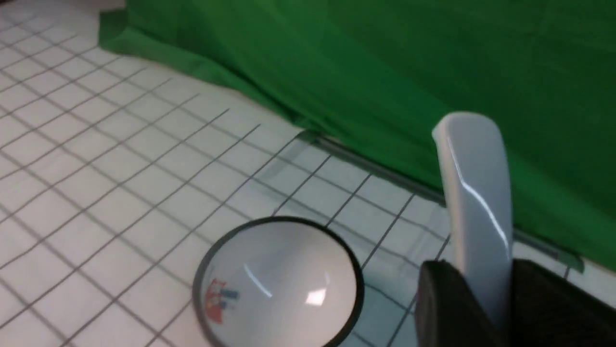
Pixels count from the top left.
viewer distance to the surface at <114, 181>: 424 mm
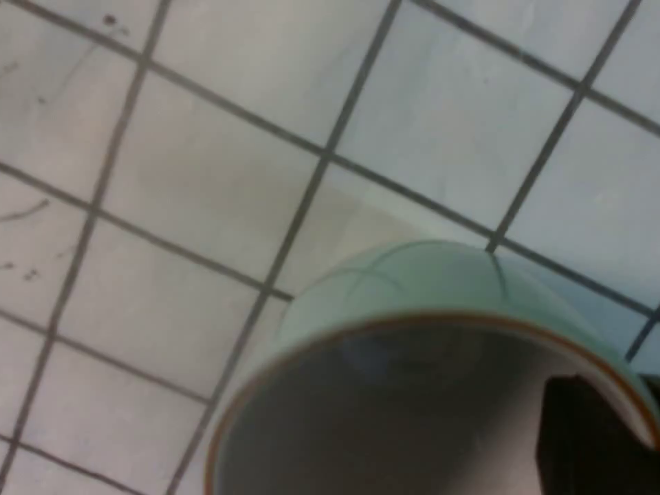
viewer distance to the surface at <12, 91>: 160 mm
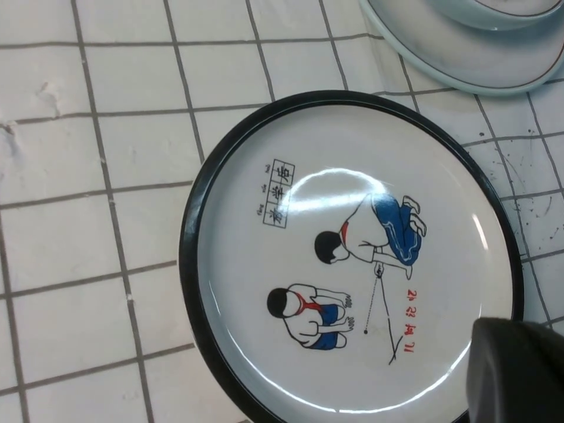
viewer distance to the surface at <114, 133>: 266 mm
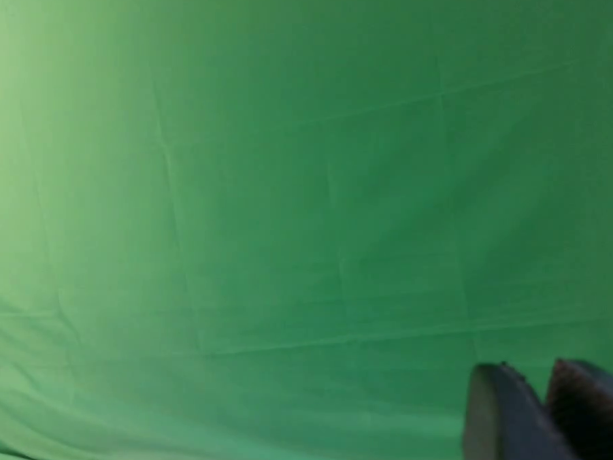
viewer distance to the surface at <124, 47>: 740 mm
